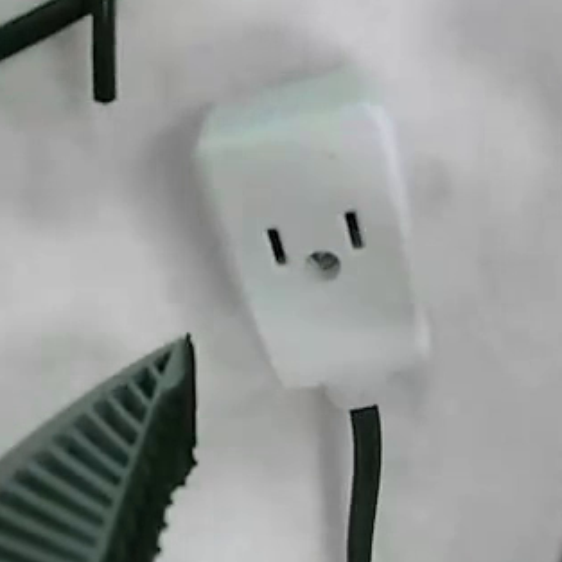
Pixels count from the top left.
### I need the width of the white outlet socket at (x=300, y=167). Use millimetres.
29 millimetres

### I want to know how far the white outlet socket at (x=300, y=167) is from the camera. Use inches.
4.8 inches

